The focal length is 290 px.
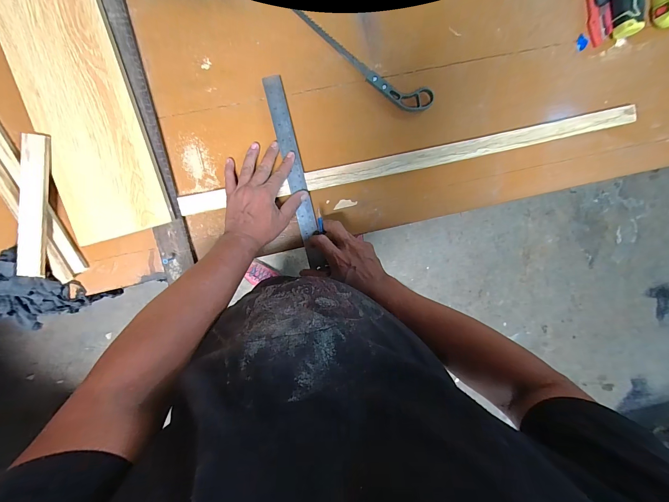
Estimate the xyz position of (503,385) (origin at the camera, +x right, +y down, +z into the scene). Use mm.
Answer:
(199, 159, 343)

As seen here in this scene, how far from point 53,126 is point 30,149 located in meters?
0.046

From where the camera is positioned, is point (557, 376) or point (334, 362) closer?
point (334, 362)

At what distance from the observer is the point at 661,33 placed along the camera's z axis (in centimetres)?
50.4

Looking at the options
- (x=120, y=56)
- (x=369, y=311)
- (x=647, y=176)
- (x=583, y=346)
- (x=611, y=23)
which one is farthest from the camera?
(x=583, y=346)

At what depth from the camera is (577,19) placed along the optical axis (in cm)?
49.5

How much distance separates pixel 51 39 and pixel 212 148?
252mm

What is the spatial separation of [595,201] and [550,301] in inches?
19.99

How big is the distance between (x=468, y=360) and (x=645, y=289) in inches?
67.25

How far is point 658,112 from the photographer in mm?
523

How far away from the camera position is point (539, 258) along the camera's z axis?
138.3 centimetres

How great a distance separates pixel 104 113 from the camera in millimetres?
430

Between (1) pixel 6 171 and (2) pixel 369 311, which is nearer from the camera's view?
(2) pixel 369 311

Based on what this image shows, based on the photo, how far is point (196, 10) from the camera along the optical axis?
0.452 meters

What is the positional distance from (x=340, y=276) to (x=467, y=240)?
108.3 centimetres

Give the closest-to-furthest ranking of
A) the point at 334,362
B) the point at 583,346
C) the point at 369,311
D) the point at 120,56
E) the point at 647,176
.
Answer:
the point at 334,362, the point at 369,311, the point at 120,56, the point at 647,176, the point at 583,346

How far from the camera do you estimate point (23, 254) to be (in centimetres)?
43.5

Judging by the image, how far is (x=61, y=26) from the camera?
0.412m

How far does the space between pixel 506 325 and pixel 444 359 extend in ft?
4.125

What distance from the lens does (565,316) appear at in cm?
142.5

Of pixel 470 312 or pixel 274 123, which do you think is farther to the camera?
pixel 470 312

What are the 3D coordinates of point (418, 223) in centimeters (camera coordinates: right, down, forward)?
(37.7, -12.1, 130.4)

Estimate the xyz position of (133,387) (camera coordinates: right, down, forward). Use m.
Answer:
(-0.168, 0.115, 0.244)
